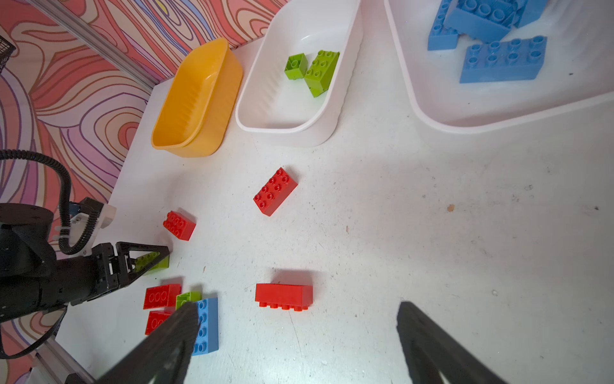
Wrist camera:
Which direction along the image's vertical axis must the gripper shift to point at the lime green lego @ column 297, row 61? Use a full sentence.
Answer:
To aim directly at the lime green lego @ column 297, row 61, the end effector must shift, in its own camera frame, up.
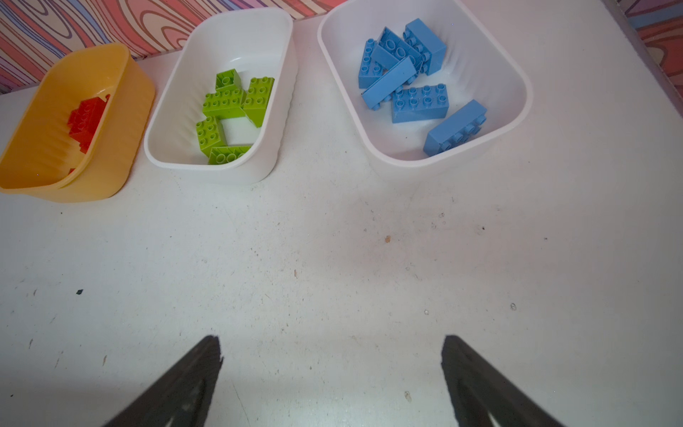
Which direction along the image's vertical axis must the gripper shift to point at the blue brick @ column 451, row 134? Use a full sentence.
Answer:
To aim directly at the blue brick @ column 451, row 134, the end effector must shift, in its own camera frame, up.
